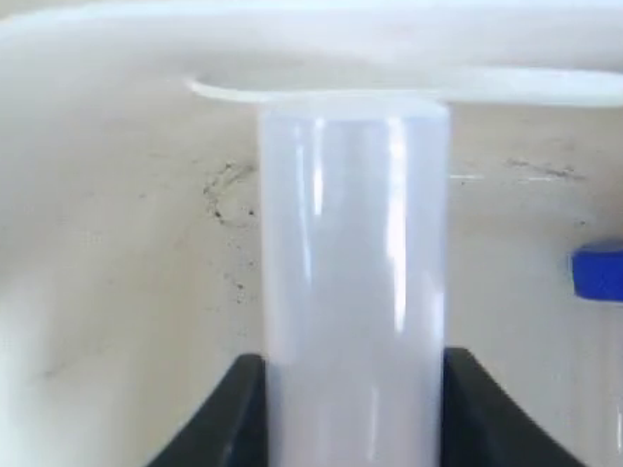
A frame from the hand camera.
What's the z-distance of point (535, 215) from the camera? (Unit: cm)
21.5
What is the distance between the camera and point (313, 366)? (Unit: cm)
11.0
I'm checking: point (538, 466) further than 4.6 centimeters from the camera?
Yes
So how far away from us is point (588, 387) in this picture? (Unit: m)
0.216
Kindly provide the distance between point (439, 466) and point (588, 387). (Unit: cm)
12.4
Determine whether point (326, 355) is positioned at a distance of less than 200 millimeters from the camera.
Yes
